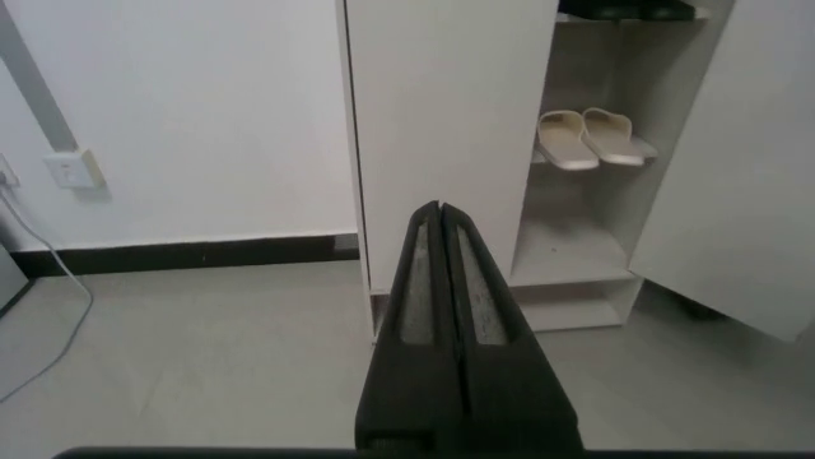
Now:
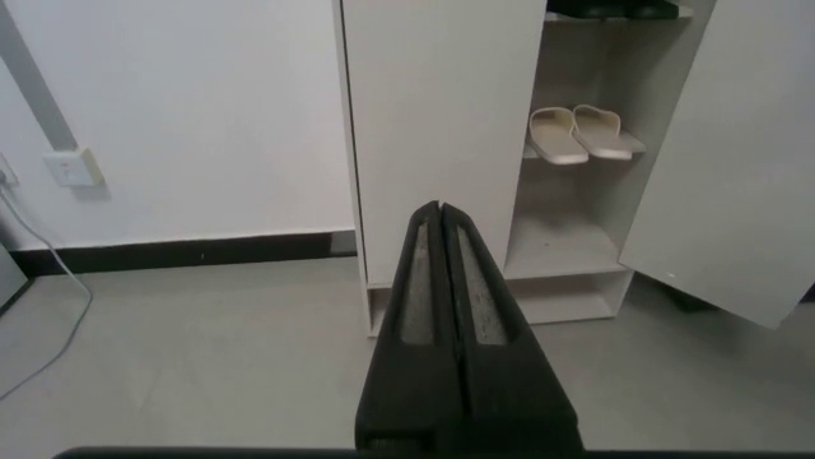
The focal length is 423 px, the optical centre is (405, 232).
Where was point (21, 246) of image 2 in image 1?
[21, 247]
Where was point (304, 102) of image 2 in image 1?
[308, 104]
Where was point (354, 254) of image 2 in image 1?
[357, 257]
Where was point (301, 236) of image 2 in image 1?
[303, 239]
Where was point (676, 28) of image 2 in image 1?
[692, 30]
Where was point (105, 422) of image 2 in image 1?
[102, 428]
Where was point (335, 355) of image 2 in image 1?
[337, 361]
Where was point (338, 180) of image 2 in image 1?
[341, 183]
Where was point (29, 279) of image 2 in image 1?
[30, 281]
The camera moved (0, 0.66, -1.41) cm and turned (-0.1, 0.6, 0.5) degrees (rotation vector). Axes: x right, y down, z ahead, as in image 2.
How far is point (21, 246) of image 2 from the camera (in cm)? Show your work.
In image 1: (21, 247)
Lens distortion: small
Without the rotation = (21, 247) rotated by (0.1, -0.6, -0.5) degrees = (13, 250)
Shift in x = 13 - 21 = -8 px, too small to triangulate
Depth ~ 83.5 cm
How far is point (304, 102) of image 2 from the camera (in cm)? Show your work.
In image 1: (308, 104)
Lens distortion: small
Without the rotation = (308, 104) rotated by (0.1, -0.6, -0.5) degrees = (302, 104)
Shift in x = 302 - 304 = -2 px, too small to triangulate
Depth ~ 71.8 cm
